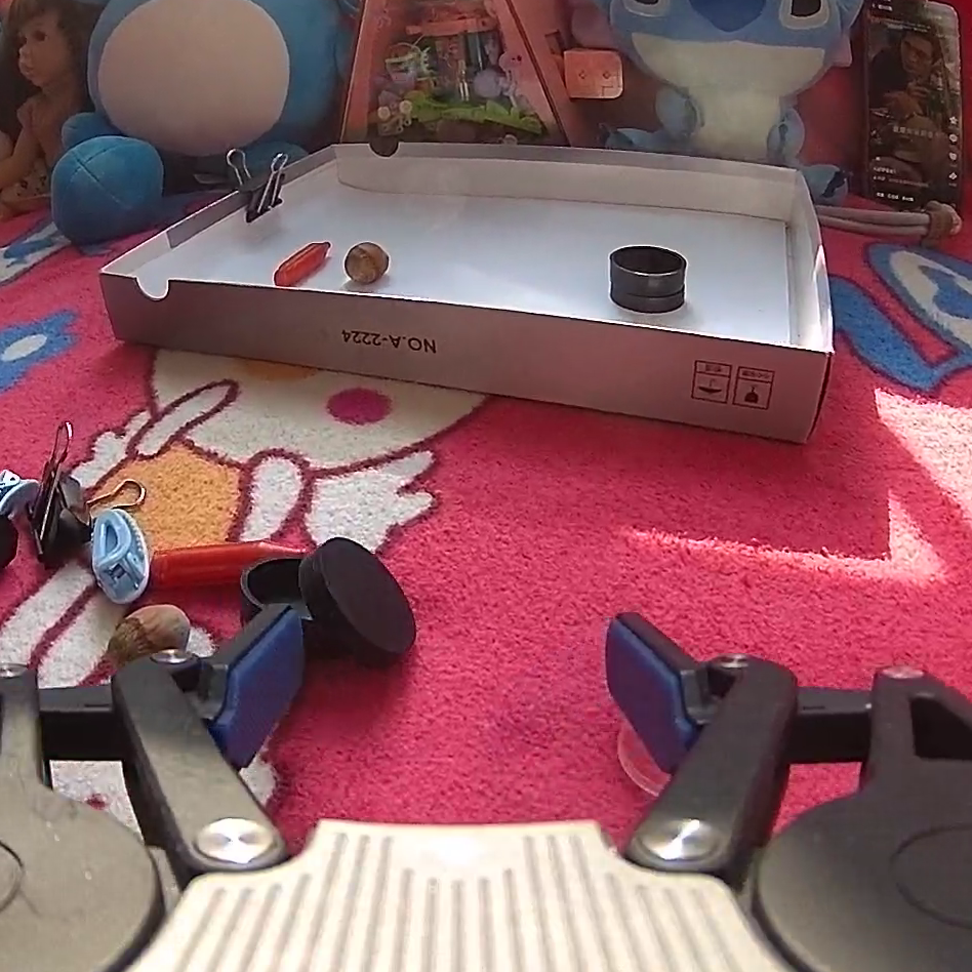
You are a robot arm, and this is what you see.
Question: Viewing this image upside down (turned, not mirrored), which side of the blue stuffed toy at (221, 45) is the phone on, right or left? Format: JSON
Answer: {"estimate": "left"}

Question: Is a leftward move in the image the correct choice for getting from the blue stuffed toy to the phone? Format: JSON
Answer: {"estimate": "no"}

